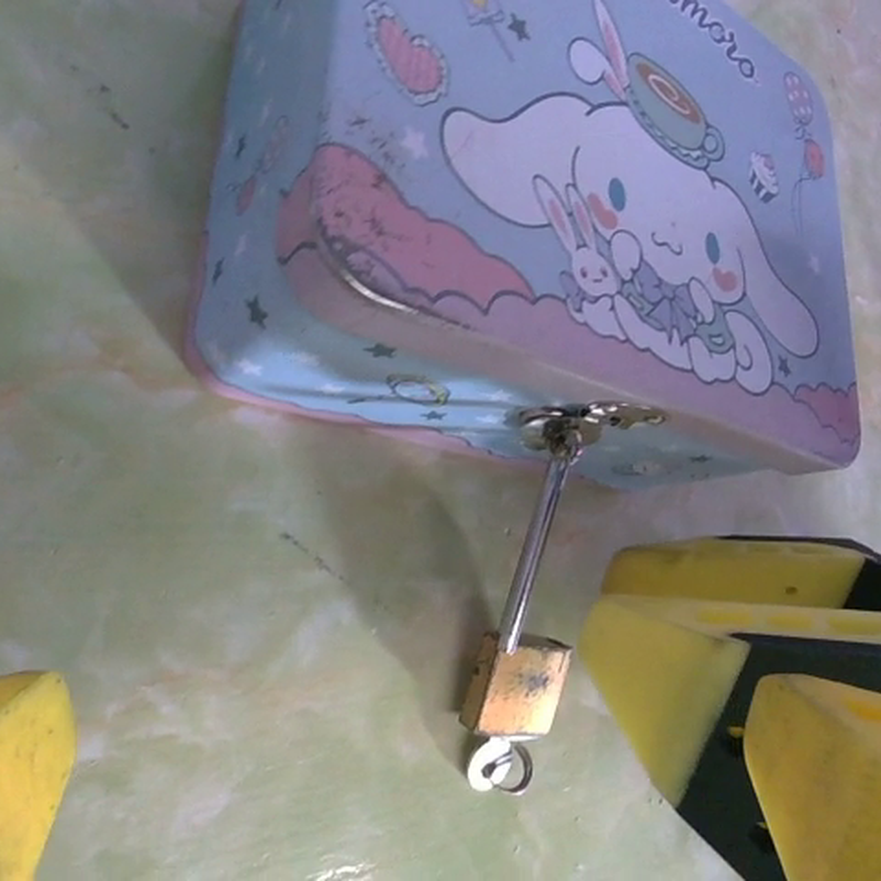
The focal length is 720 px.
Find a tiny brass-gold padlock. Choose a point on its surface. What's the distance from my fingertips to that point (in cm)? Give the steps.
Where the fingertips would meet: pixel (408, 665), depth ≈ 9.5 cm
Tiny brass-gold padlock: pixel (516, 687), depth ≈ 18.9 cm
Forward = object depth - fingertip depth = 18.9 - 9.5 = 9.4 cm
Right of the fingertips ≈ 3.0 cm
Down from the fingertips ≈ 3.5 cm
Straight-line distance = √(forward² + right² + down²) = √(9.4² + 3.0² + 3.5²) = 10.5 cm
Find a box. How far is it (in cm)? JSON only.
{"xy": [487, 210], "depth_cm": 13.5}
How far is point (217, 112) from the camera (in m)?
0.19
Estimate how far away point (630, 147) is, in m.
0.16
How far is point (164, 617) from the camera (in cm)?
16.0
